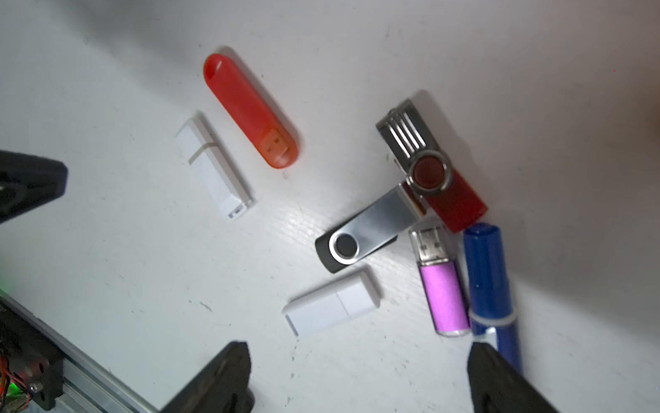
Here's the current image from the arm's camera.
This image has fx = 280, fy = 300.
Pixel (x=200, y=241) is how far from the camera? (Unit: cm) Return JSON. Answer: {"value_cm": 18.6}
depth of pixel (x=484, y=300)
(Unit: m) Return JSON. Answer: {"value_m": 0.109}
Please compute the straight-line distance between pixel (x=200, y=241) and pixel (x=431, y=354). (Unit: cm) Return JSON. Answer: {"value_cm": 14.9}
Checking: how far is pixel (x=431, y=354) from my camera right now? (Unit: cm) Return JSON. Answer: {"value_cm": 14.4}
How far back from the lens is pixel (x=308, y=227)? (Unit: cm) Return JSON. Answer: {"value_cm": 15.4}
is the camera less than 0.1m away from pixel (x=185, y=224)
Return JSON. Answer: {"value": false}
